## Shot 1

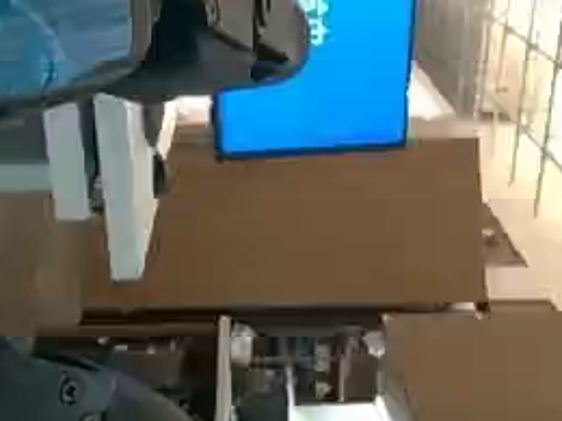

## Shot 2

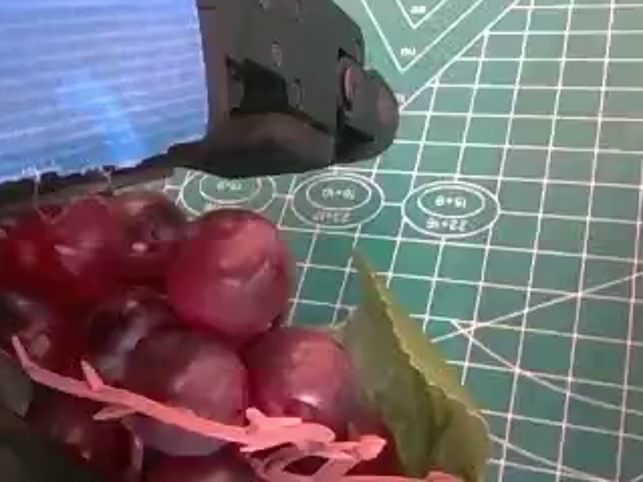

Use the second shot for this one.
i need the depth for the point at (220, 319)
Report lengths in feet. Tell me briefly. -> 0.4 feet or so.
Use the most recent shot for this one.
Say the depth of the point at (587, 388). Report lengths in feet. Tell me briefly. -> I'd say 0.5 feet.
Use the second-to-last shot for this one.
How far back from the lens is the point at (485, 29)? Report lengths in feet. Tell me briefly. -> 16.3 feet from the camera.
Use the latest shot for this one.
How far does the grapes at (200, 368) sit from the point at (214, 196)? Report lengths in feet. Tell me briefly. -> The distance is about 0.3 feet.
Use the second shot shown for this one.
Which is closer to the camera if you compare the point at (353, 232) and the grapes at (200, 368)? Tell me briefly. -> Looks like the grapes at (200, 368).
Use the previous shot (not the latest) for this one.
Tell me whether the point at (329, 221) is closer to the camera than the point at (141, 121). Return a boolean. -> false
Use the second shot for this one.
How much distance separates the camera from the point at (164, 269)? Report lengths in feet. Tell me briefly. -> About 0.4 feet.
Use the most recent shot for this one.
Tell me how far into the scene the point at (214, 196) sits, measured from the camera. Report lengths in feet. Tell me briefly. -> About 0.7 feet.
